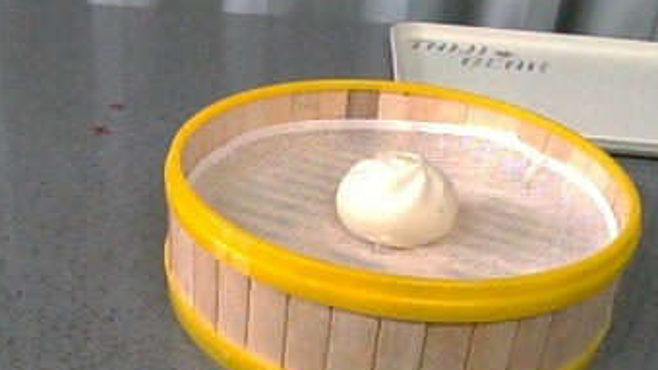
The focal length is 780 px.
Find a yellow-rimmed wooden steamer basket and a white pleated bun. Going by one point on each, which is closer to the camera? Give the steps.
Yellow-rimmed wooden steamer basket: pixel (399, 347), depth ≈ 28.0 cm
White pleated bun: pixel (397, 200), depth ≈ 35.1 cm
Comparison: 28.0 < 35.1
Answer: yellow-rimmed wooden steamer basket
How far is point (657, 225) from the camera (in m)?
0.458
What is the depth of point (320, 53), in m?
0.712
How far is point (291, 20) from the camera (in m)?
0.798
